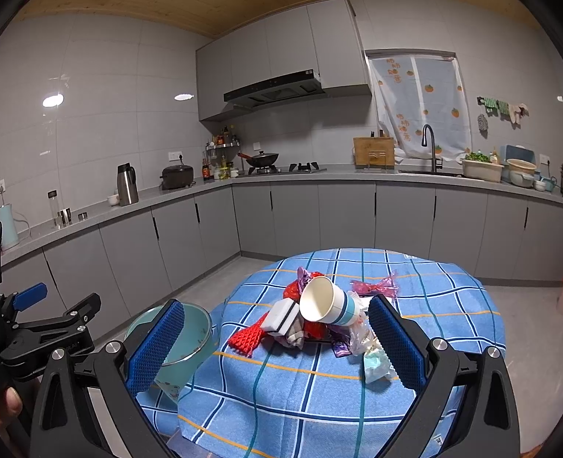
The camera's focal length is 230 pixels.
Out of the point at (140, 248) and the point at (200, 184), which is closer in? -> point at (140, 248)
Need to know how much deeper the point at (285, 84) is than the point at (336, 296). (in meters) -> 1.27
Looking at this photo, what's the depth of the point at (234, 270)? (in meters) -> 1.98
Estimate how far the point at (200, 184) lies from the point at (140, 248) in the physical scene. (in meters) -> 0.70
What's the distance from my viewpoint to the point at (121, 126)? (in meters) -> 1.46
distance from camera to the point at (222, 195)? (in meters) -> 1.92
